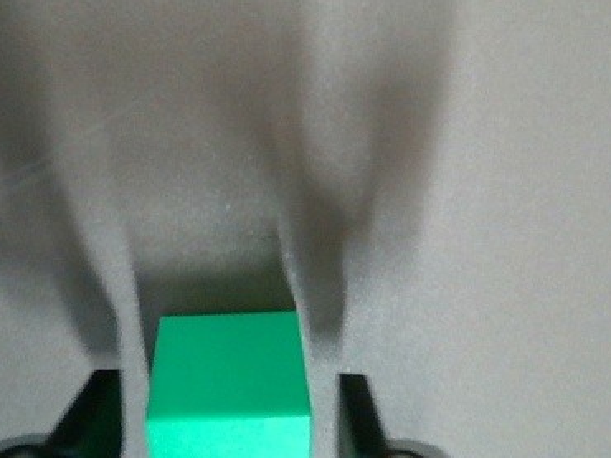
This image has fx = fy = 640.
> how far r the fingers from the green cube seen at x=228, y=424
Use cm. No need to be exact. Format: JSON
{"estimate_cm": 5}
